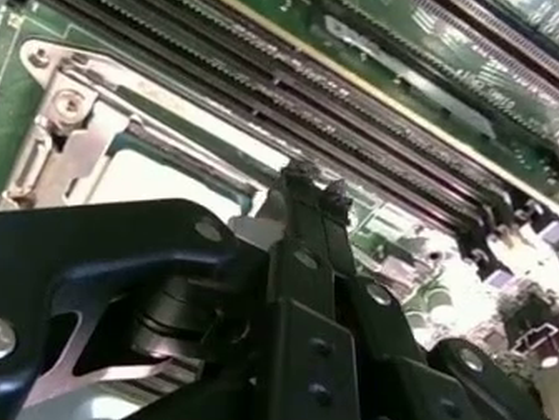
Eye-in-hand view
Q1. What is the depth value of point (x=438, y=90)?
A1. Roughly 15.4 centimeters.

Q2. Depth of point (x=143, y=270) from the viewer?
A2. Roughly 10.0 centimeters.

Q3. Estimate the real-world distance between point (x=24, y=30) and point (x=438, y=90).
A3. Roughly 10.2 centimeters.

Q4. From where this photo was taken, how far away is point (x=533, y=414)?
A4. Roughly 10.9 centimeters.

